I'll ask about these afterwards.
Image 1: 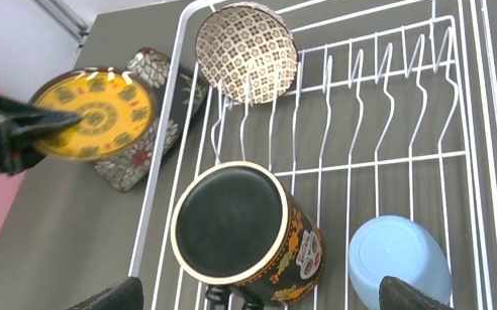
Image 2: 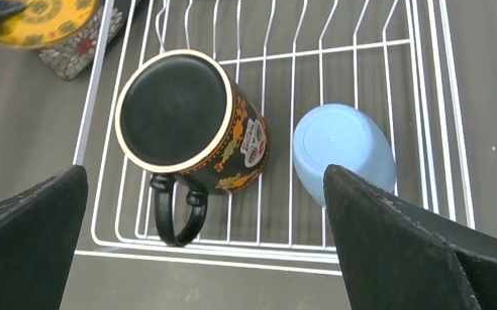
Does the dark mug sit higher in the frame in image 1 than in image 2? no
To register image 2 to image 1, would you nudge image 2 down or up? down
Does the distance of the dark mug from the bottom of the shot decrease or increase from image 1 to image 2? increase
